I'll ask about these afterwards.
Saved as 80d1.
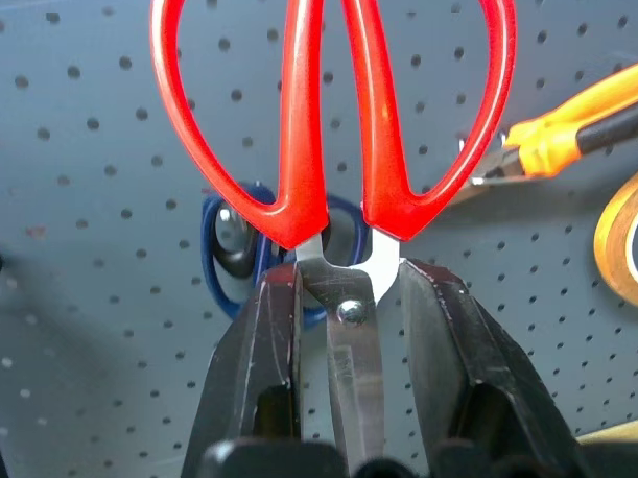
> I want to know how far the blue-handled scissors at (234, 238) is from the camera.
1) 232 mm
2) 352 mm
1
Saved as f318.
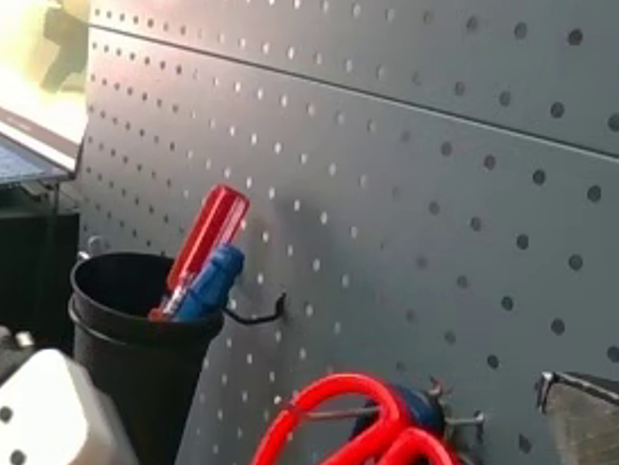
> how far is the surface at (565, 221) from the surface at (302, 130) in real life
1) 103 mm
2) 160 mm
2
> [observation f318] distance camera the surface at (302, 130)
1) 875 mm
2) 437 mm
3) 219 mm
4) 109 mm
2
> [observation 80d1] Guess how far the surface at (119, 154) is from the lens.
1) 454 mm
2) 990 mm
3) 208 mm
3
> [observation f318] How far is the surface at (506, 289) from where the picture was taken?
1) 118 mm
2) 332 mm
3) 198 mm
2
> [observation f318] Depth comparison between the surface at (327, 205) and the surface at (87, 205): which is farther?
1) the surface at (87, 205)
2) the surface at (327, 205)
1
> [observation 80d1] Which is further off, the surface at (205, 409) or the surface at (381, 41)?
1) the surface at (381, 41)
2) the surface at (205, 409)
1
